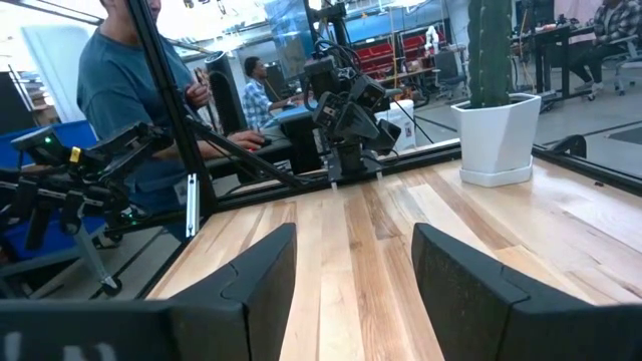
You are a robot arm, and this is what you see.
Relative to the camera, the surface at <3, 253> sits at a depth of 227.8 centimeters.
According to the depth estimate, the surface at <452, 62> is 400.5 centimeters from the camera.
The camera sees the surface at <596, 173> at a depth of 51.5 centimeters.
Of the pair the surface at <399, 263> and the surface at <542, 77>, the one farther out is the surface at <542, 77>.
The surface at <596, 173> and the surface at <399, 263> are 36.8 centimeters apart.
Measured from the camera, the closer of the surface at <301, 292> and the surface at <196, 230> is the surface at <301, 292>.
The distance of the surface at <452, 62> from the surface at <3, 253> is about 468.5 centimeters.
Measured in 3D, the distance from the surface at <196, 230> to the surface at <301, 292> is 38.4 centimeters.
